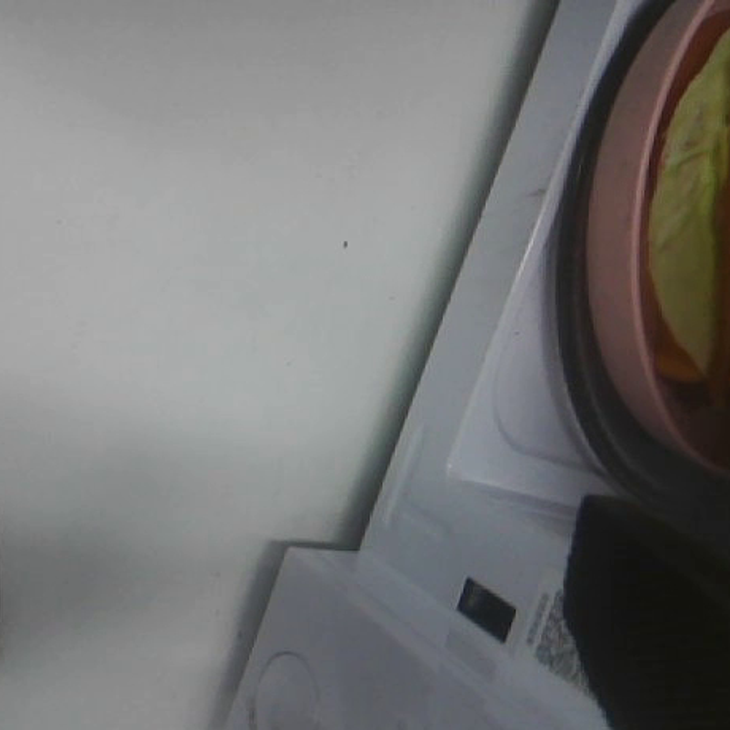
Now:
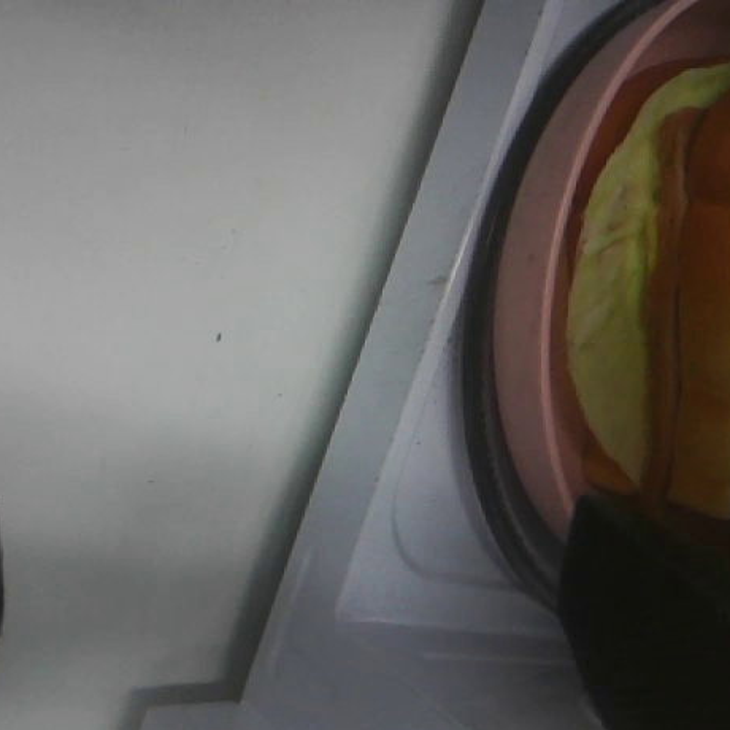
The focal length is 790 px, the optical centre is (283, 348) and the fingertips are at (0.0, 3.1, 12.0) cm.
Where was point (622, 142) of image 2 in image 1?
[701, 70]
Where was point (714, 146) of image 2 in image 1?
out of view
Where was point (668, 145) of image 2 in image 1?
out of view
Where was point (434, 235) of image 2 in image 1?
[532, 155]
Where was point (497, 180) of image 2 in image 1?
[591, 104]
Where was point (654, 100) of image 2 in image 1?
[729, 35]
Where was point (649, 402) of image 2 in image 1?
[720, 301]
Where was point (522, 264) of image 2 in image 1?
[616, 170]
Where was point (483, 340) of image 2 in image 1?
[575, 245]
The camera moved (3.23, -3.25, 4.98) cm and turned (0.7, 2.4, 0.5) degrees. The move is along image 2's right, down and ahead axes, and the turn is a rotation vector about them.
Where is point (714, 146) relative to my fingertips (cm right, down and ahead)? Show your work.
Match in image 1: out of view, so can't triangulate
Depth ≈ 24.0 cm
Right of the camera ≈ 12.9 cm
Down from the camera ≈ -6.1 cm
Offset = (right, down, depth) - fingertips = (12.9, -6.1, 24.0) - (0.0, 3.1, 12.0) = (12.9, -9.2, 12.0) cm
Would closing now pinch that exact spot? no
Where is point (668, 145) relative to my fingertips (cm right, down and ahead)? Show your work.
Match in image 1: out of view, so can't triangulate
Depth ≈ 24.8 cm
Right of the camera = (x - centre x) * depth / focal length = (668 - 283) * 24.8 / 790 = 12.1 cm
Down from the camera = (y - centre y) * depth / focal length = (145 - 348) * 24.8 / 790 = -6.4 cm
Offset = (right, down, depth) - fingertips = (12.1, -6.4, 24.8) - (0.0, 3.1, 12.0) = (12.1, -9.5, 12.8) cm
Would closing now pinch that exact spot? no
